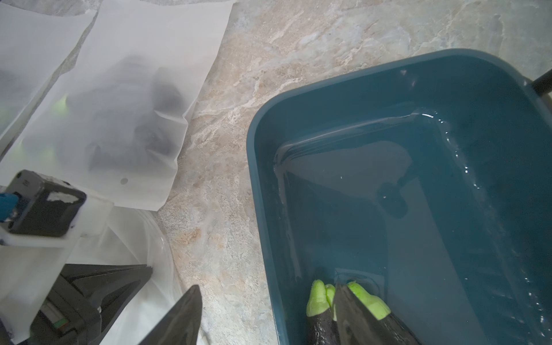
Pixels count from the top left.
Relative to the hand, does the blue bin at (399, 157) fall on the left or right? Answer: right
What distance is the blue bin at (399, 157) from the camera at? Measure in cm. Leave out the unit. Answer: 22.7
End effector frame, image vertical: up or down toward the blue bin at (399, 157)? Answer: up
